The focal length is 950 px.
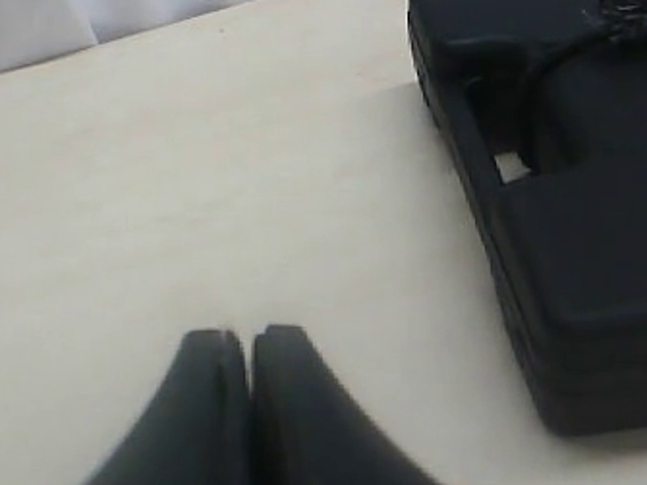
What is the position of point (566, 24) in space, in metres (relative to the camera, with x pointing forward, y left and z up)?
(0.447, -0.112, 0.101)

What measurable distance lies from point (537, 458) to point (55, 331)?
214 millimetres

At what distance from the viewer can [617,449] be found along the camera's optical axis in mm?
338

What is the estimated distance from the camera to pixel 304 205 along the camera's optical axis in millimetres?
473

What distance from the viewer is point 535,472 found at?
1.095 feet

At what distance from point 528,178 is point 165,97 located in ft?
0.931

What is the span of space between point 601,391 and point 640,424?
0.022 metres

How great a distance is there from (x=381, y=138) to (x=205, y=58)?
0.541 ft

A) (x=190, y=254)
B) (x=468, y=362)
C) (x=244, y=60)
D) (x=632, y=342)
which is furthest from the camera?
(x=244, y=60)

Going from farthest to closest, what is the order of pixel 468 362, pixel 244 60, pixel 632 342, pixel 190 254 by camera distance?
pixel 244 60
pixel 190 254
pixel 468 362
pixel 632 342

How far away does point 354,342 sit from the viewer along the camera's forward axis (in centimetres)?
39.2

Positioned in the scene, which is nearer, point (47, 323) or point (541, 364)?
point (541, 364)

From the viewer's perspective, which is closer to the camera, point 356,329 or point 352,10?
point 356,329

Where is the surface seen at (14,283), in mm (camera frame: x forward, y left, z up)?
(456, 151, -20)

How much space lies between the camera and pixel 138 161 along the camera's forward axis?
20.78 inches

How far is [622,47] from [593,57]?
15mm

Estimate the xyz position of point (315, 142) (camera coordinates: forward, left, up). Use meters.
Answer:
(0.518, 0.004, 0.055)

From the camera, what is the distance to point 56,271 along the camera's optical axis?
18.03 inches

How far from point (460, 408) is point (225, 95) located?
11.17 inches

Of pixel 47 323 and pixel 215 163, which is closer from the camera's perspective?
pixel 47 323

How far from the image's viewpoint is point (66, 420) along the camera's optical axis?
379mm

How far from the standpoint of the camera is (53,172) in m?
0.532

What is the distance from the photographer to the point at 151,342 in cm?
40.8
